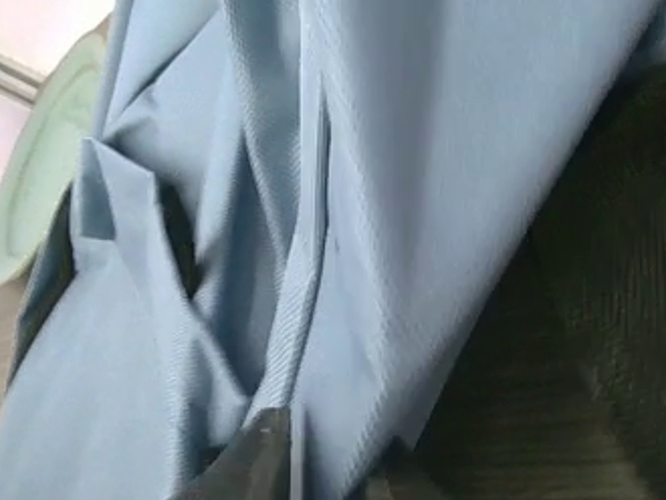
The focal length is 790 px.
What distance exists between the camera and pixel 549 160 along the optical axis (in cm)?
10.8

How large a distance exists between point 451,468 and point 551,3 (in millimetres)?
146

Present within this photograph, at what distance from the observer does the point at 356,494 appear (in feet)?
0.355

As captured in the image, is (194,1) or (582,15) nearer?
(582,15)

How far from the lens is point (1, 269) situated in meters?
0.629

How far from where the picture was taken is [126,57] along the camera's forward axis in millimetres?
351

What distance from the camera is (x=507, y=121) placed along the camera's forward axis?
108 millimetres

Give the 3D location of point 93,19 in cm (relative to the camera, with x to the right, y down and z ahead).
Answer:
(-22.5, -21.6, 77.2)

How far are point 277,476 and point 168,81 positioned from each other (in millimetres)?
239

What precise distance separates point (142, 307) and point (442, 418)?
15.6 centimetres

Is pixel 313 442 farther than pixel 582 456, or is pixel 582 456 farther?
pixel 582 456

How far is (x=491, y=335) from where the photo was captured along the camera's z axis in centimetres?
23.1

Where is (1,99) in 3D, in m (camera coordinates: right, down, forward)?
(-0.354, -0.159, 0.864)

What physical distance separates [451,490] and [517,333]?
0.160 feet

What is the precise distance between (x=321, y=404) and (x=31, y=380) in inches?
12.15

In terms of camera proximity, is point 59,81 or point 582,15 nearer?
point 582,15

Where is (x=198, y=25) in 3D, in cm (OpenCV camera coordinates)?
(-5.3, -8.8, 32.2)

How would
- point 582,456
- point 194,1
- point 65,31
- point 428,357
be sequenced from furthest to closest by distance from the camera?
point 65,31 > point 194,1 > point 582,456 > point 428,357

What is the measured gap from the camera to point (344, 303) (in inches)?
4.19

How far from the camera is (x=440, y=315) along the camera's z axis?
3.93 inches

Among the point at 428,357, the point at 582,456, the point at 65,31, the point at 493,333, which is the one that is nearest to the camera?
the point at 428,357

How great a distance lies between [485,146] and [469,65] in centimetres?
1.2

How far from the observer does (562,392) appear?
205 mm
